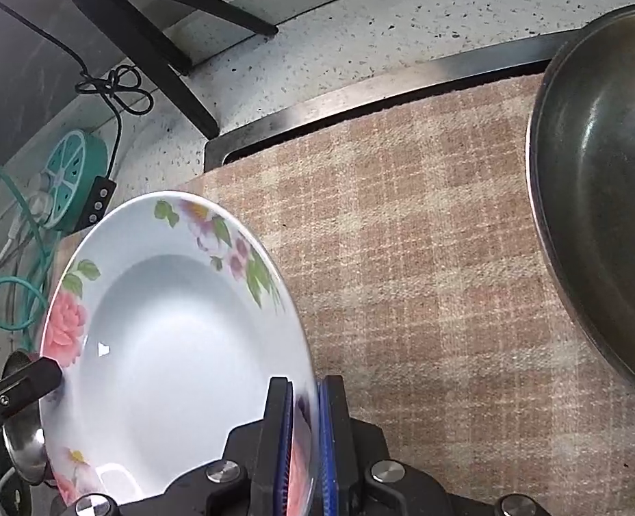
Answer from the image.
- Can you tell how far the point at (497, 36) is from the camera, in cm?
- 23 centimeters
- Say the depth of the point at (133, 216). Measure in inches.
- 7 inches
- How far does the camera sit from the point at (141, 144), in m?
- 0.38 meters
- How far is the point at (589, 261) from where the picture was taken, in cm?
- 11 centimeters
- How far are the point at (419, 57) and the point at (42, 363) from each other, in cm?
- 30 centimeters
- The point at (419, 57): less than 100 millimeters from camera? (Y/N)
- N
